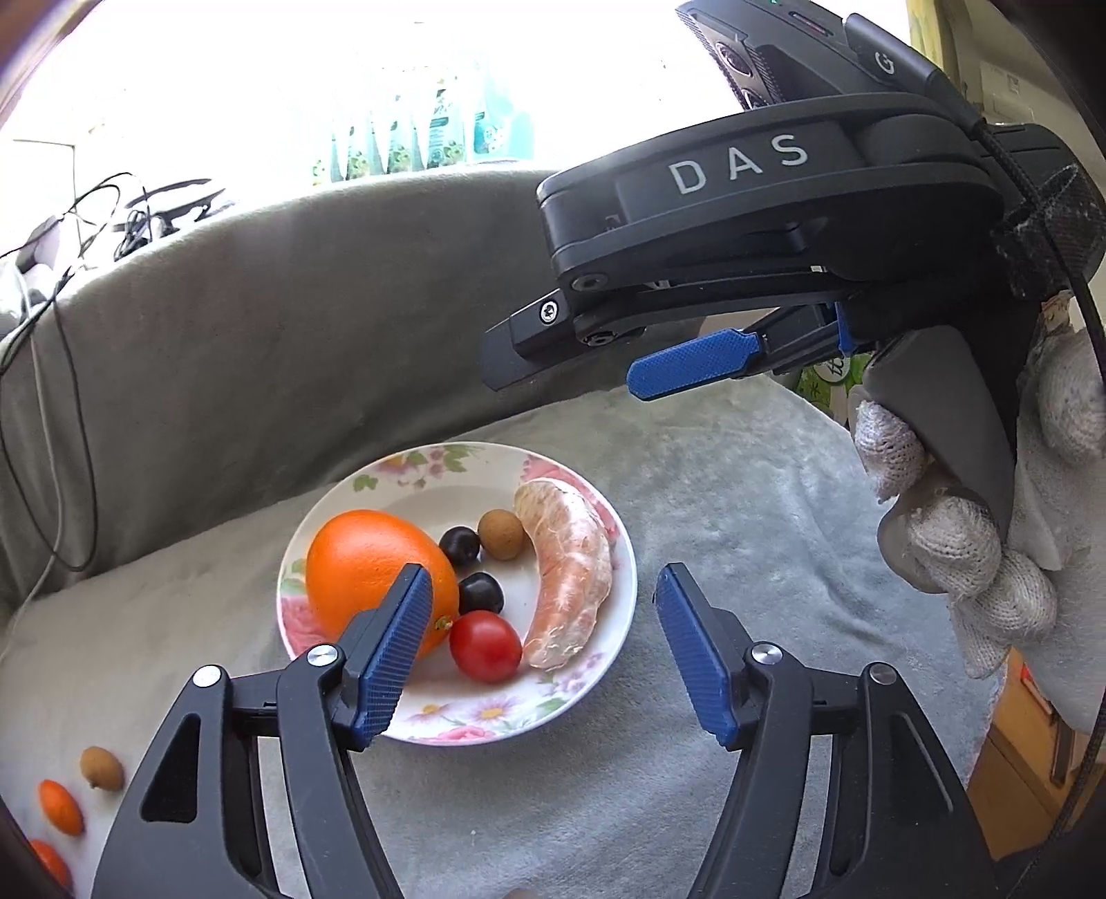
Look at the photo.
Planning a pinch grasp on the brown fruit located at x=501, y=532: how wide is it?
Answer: roughly 1 inch
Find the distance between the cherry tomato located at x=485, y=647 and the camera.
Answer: It's roughly 6 inches from the lens.
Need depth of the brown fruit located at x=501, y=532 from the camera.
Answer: Estimated at 9 inches.
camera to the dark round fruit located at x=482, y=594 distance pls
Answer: Approximately 8 inches.
